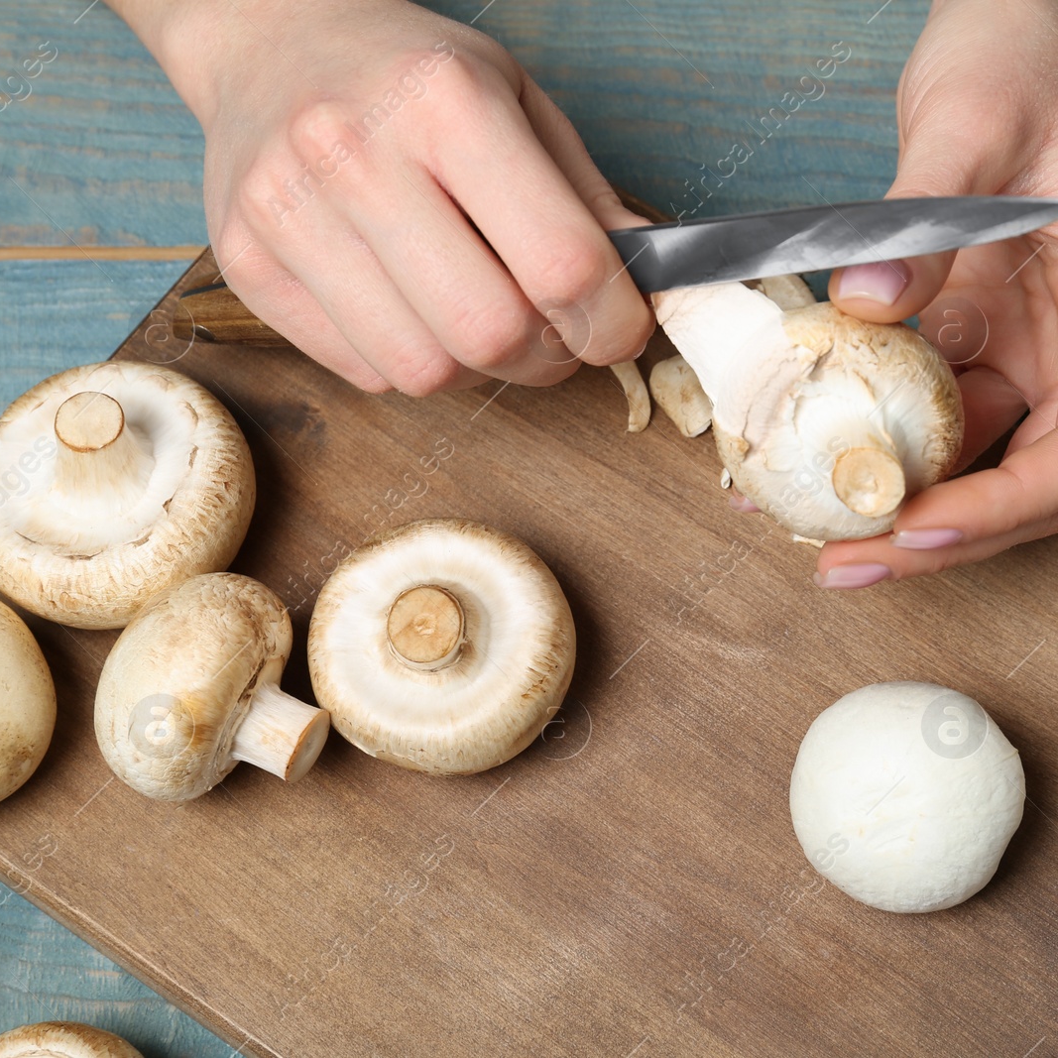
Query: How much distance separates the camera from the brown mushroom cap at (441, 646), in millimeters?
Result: Close to 323 millimeters.
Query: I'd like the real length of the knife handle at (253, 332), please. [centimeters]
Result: It measures roughly 12.1 centimeters.
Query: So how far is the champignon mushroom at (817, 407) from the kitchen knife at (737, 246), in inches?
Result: They're about 1.4 inches apart.
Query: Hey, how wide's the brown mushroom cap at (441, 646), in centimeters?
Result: Just about 5.5 centimeters.
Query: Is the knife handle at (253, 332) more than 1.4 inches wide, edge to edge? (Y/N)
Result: N.
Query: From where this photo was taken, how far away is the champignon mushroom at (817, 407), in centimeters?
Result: Its depth is about 29.1 centimeters.
